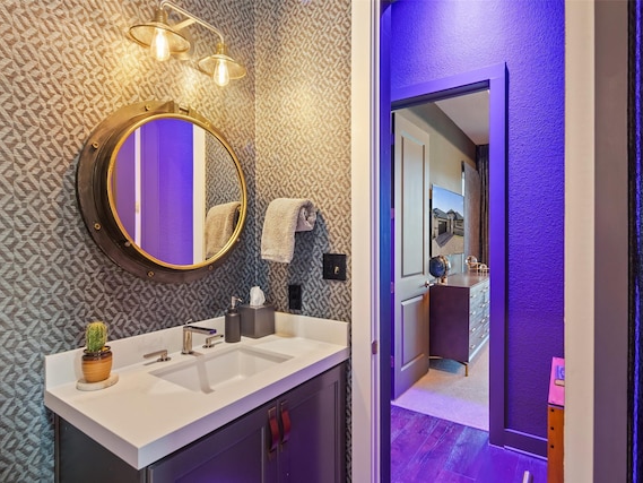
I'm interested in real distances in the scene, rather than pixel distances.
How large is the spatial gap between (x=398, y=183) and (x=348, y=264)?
155 cm

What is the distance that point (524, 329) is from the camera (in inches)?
83.0

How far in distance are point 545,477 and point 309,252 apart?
180cm

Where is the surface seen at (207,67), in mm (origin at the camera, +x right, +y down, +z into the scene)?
(-472, -719, 1464)

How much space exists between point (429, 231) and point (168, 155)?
2647 millimetres

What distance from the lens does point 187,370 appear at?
1297 millimetres

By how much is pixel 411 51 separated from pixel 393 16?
0.94 ft

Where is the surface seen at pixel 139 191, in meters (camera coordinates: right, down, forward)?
(-0.65, -0.18, 1.27)

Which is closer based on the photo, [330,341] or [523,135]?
[330,341]

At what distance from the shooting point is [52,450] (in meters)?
1.07

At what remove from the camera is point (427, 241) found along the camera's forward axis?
3.39 m

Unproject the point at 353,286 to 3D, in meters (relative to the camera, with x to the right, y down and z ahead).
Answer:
(0.13, 0.18, 1.44)

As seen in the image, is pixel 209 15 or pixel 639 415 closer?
pixel 639 415

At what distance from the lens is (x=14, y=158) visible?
1.00 meters

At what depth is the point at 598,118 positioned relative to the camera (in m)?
0.33

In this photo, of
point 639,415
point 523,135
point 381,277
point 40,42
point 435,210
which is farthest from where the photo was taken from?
point 435,210

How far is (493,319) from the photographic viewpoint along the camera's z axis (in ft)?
7.15

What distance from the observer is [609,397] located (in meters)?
0.33

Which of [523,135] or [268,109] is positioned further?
[523,135]

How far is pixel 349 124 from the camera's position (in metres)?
1.46

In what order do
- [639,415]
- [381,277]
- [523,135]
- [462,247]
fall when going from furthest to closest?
[462,247], [523,135], [381,277], [639,415]

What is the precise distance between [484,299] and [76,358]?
368 centimetres

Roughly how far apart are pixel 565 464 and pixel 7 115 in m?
1.41
